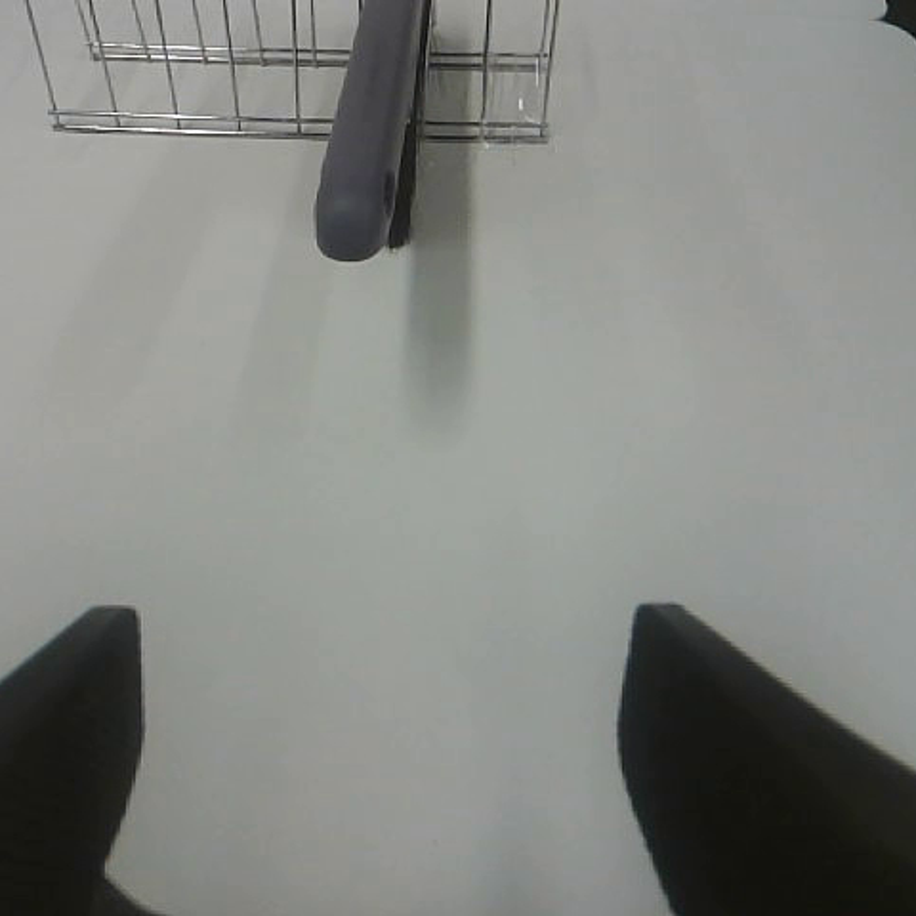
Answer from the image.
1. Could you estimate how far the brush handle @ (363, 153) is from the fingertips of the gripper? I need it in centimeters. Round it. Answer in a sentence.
The brush handle @ (363, 153) is located 27cm from the end effector's fingertips.
